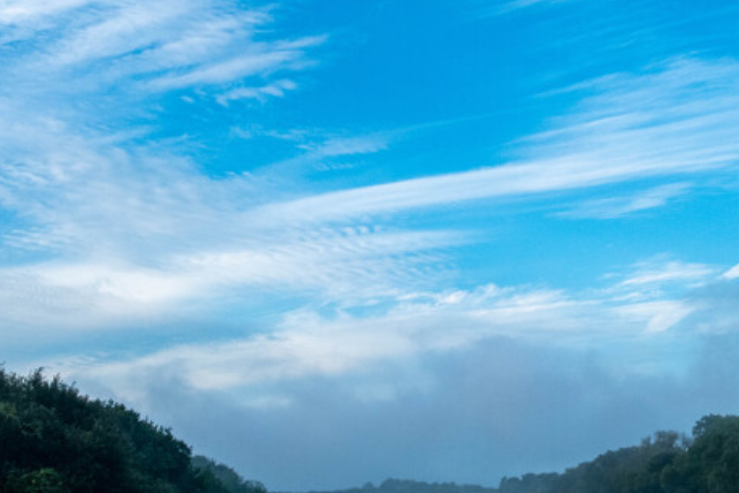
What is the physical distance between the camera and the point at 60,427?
50.7m

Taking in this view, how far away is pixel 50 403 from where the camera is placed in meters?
56.9

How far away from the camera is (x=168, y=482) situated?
7346cm

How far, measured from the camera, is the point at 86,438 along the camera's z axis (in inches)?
1994
